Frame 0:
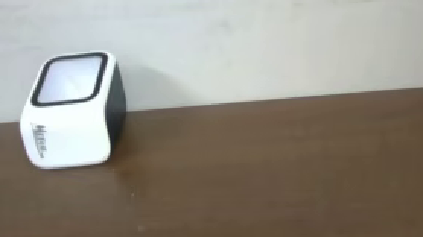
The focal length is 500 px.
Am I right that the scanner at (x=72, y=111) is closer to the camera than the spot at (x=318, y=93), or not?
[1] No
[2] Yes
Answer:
2
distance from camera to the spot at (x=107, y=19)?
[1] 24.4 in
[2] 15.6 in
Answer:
1
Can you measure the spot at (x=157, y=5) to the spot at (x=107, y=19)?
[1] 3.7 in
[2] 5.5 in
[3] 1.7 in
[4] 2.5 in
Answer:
4
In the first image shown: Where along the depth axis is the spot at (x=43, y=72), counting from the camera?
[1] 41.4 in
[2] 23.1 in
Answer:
2
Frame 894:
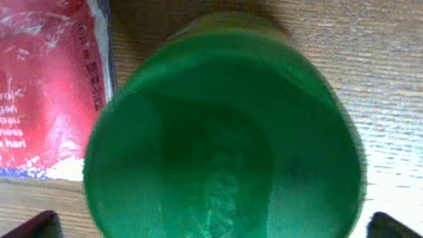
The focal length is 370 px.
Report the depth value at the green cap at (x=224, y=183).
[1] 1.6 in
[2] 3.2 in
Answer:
2
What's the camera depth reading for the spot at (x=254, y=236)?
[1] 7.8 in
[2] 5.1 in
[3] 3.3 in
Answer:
3
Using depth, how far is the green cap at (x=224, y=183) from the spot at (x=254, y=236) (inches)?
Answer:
0.6 in.
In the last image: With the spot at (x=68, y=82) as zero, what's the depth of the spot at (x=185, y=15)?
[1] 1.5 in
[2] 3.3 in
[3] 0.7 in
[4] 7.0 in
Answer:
1
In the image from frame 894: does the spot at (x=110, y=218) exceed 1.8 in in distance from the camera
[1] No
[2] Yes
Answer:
2
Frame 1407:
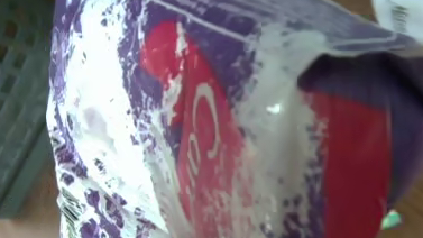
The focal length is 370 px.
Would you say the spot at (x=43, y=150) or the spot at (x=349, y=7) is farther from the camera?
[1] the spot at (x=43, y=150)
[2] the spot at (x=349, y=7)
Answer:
1
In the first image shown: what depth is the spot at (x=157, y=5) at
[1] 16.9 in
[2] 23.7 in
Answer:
2
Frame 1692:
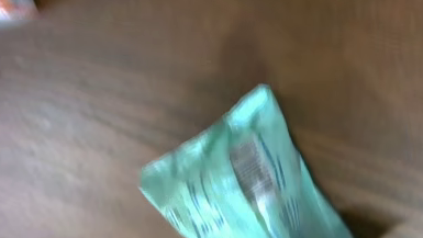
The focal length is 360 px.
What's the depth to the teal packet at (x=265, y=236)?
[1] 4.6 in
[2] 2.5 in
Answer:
1
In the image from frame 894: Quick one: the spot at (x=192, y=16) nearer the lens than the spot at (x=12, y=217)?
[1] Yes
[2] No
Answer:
1
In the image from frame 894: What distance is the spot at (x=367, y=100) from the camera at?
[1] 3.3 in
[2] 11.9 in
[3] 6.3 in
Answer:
3
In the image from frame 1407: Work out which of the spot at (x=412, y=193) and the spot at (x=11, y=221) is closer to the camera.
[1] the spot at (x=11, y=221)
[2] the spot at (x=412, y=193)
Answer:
2
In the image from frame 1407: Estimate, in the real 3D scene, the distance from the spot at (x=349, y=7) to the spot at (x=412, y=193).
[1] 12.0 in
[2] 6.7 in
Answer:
2
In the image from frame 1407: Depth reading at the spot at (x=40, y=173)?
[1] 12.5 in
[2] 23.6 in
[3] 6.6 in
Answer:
2
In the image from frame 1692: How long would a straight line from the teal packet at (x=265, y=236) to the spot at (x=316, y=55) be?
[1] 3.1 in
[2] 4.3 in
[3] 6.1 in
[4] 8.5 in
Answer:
1
